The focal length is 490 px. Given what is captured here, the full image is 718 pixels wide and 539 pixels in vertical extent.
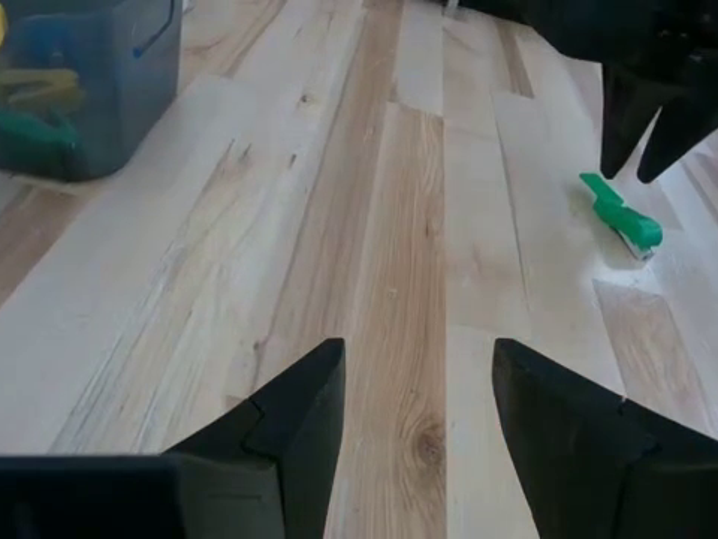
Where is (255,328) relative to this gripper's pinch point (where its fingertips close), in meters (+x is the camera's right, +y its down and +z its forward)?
(-0.057, 0.004, 0.092)

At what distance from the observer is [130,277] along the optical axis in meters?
0.206

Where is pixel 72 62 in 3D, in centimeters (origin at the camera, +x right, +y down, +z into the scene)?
(-11.8, -8.6, 20.4)

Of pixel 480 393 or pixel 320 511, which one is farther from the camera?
pixel 480 393

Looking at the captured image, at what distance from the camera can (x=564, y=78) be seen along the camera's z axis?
18.89 inches

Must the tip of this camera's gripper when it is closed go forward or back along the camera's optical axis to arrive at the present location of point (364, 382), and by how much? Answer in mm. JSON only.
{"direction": "forward", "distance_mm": 85}

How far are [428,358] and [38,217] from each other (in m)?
0.182

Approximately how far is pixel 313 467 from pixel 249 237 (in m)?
0.176

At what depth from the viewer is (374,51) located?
0.425m

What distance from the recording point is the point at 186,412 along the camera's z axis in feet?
0.562

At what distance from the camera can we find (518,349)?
97 millimetres

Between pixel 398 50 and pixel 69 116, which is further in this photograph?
pixel 398 50

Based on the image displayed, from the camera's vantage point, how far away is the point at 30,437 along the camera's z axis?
155mm

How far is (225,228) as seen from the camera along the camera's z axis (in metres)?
0.238

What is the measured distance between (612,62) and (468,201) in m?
0.106

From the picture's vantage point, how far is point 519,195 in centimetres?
31.4

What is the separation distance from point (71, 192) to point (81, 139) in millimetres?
25

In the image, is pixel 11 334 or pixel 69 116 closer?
pixel 11 334

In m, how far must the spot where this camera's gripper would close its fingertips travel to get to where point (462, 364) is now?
0.108

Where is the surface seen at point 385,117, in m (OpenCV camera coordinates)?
(0.019, -0.108, 0.346)

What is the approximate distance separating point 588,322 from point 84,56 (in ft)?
0.860

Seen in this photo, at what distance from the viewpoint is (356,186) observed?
28.4 cm

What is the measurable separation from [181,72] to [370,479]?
290 millimetres

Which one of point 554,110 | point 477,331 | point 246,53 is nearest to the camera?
point 477,331

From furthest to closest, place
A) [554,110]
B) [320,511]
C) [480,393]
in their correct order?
[554,110], [480,393], [320,511]

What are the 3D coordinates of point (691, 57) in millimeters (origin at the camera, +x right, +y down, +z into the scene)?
(175, -112, 247)

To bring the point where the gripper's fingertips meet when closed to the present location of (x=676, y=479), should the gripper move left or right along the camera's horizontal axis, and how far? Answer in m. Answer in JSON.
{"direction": "right", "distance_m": 0.019}
